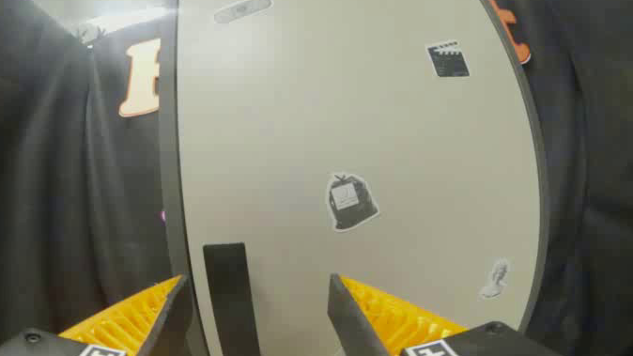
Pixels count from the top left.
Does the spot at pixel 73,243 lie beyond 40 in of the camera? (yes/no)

no

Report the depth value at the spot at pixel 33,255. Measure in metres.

It's about 0.477 m away.

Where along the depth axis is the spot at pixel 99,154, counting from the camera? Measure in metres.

The spot at pixel 99,154 sits about 0.704 m away.

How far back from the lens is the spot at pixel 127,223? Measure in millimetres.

I'd say 681 mm.

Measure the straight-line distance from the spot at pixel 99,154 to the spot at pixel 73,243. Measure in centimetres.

The distance is about 30.1 cm.

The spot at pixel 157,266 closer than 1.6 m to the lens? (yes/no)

yes

